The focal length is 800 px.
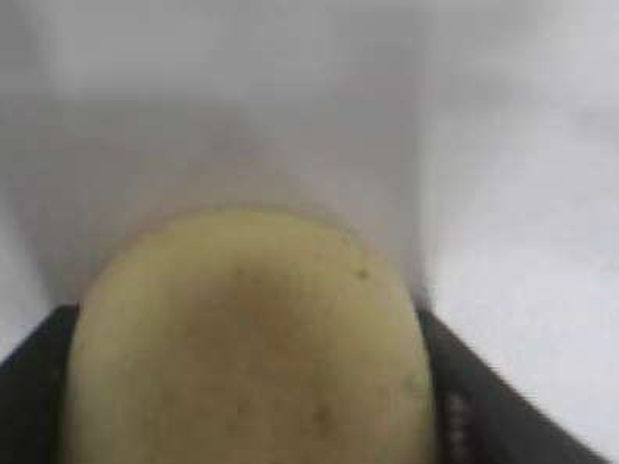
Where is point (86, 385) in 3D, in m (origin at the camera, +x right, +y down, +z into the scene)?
(-0.028, 0.019, 0.101)

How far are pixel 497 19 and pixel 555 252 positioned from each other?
39 millimetres

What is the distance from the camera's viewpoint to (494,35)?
107mm

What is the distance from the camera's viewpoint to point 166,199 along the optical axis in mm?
121

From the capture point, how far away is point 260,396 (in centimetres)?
9.6

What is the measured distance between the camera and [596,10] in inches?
4.14

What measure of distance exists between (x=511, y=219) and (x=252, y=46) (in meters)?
0.05

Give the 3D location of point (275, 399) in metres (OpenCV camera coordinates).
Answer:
(-0.004, 0.020, 0.096)

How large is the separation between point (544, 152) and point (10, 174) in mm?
78

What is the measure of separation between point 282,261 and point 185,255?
0.51 inches

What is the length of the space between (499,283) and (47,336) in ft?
0.23

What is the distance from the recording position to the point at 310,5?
4.09 inches

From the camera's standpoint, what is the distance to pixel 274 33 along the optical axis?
106 mm

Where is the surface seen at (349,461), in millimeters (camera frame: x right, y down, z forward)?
(5, 26, 96)

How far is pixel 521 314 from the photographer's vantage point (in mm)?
133

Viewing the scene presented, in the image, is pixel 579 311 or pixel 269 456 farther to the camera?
pixel 579 311

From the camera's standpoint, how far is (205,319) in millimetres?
99

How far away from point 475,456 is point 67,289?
0.07m

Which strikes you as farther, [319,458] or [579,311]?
[579,311]

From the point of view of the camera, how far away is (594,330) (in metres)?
0.14
